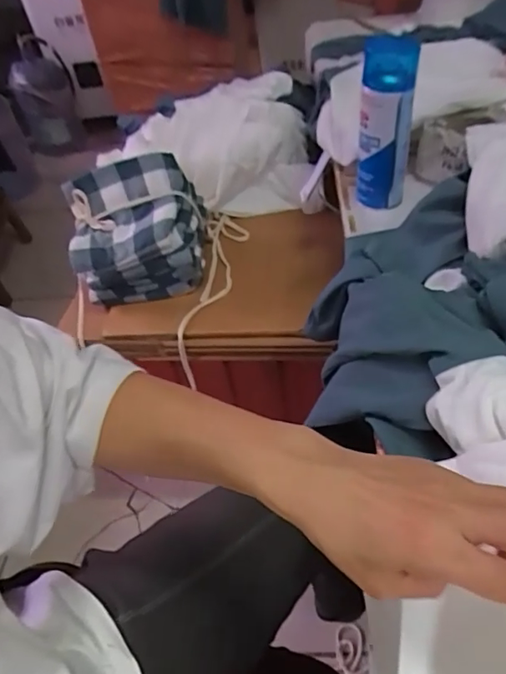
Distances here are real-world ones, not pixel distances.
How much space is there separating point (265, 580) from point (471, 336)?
290mm

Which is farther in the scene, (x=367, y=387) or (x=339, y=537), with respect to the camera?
(x=367, y=387)

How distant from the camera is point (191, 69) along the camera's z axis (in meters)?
1.892

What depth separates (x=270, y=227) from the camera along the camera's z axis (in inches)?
40.74

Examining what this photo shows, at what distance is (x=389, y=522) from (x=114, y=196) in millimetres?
777

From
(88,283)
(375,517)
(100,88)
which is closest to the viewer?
(375,517)

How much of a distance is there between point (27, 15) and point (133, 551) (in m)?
2.375

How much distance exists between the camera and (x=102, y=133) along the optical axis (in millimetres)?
2487

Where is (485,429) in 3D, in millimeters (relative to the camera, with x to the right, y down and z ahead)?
(176, 70, 377)

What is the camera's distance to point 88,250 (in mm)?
857

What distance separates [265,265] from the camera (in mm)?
1009

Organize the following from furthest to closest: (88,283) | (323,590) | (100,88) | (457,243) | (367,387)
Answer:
(100,88), (88,283), (323,590), (457,243), (367,387)

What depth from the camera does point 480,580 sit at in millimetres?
226

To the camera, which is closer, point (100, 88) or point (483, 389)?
point (483, 389)

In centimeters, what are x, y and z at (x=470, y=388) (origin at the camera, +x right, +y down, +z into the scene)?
(17.2, 4.1, 39.7)

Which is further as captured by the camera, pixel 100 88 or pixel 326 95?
pixel 100 88

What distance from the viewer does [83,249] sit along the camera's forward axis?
0.853 meters

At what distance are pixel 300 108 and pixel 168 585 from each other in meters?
0.984

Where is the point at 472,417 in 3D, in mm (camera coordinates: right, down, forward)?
(169, 62, 387)

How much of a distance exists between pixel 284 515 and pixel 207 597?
218 millimetres

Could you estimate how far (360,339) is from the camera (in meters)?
0.499

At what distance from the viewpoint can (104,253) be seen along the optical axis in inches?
33.96

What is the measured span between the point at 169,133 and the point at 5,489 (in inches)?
37.75
